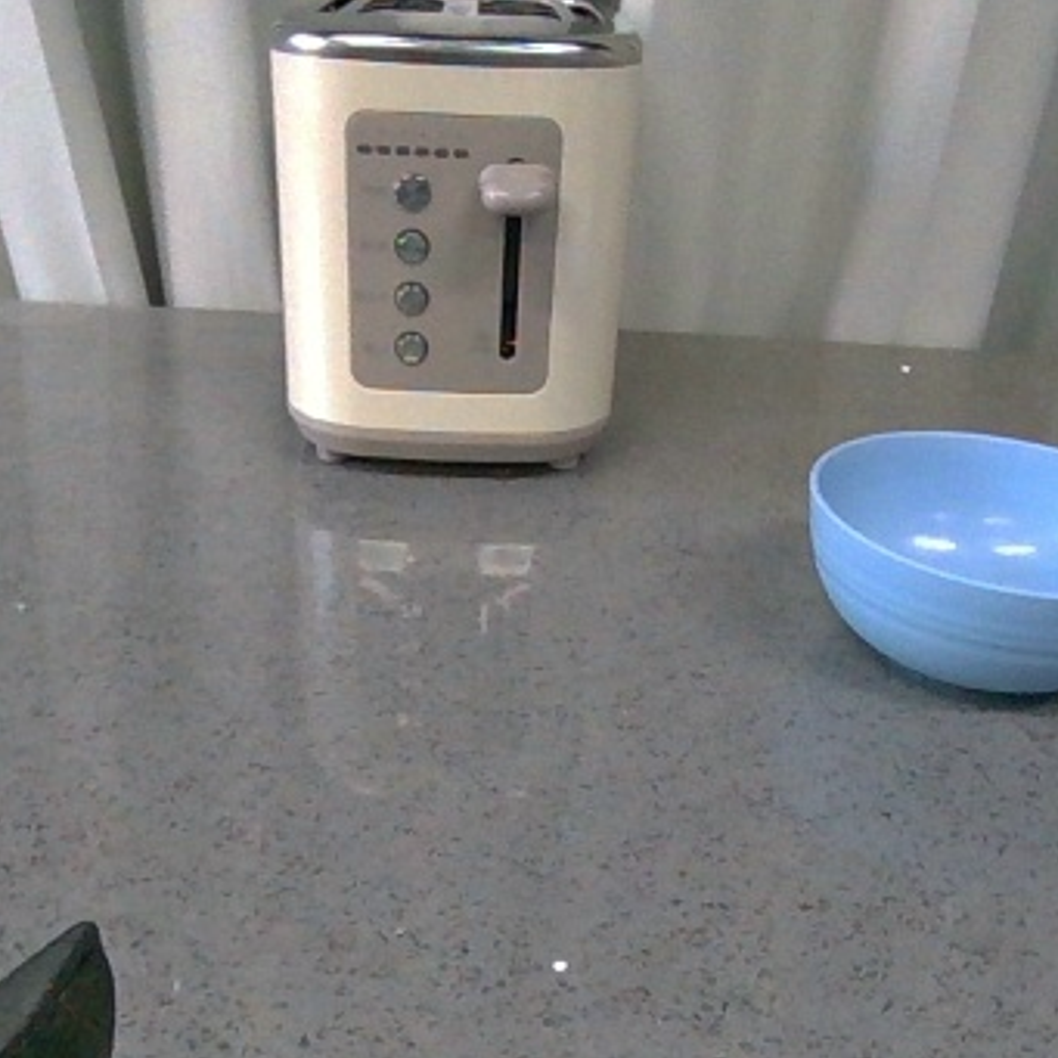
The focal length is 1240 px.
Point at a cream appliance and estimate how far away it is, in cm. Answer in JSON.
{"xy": [448, 125], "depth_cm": 48.1}
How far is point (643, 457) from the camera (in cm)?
61.0
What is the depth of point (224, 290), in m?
0.792
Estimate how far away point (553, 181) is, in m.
0.488
